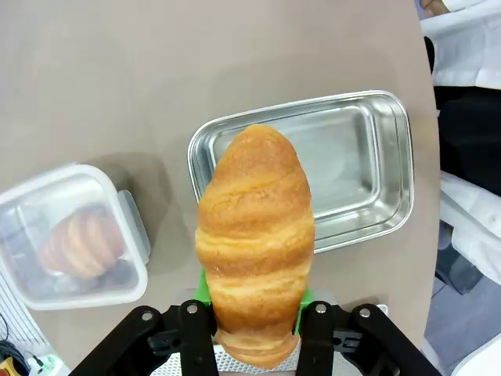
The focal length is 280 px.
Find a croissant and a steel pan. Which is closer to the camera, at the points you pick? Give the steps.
Croissant: at (254, 236), depth ~ 9.9 cm
Steel pan: at (376, 173), depth ~ 26.9 cm
Compare the depths: 9.9 < 26.9
Closer to the camera: croissant
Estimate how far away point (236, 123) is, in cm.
22.9
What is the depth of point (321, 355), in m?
0.076
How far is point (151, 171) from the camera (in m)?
0.265
